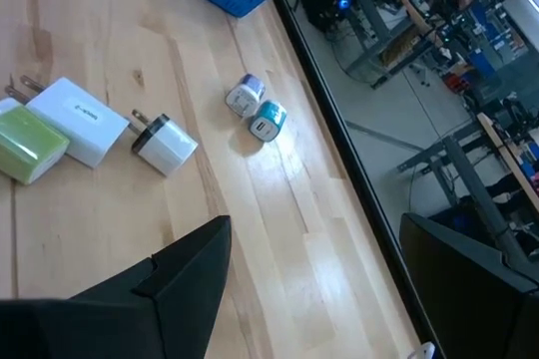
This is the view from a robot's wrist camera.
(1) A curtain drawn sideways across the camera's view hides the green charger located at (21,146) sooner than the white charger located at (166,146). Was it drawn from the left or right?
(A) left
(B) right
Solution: A
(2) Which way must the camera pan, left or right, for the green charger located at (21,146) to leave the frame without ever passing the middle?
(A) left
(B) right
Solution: B
